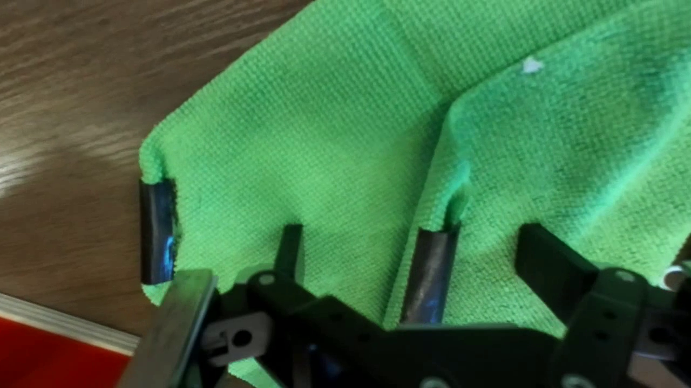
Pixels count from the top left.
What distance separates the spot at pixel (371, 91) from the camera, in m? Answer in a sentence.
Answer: The spot at pixel (371, 91) is at a depth of 0.138 meters.
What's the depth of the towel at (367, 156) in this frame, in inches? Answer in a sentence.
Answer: Looking through the camera, the towel at (367, 156) is about 5.9 inches away.
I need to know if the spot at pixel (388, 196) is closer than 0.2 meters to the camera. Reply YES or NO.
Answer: YES.
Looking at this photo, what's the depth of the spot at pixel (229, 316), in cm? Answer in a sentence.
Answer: Relative to the camera, the spot at pixel (229, 316) sits at a depth of 10.8 centimeters.
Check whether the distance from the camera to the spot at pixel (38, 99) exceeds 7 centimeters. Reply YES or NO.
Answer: YES.
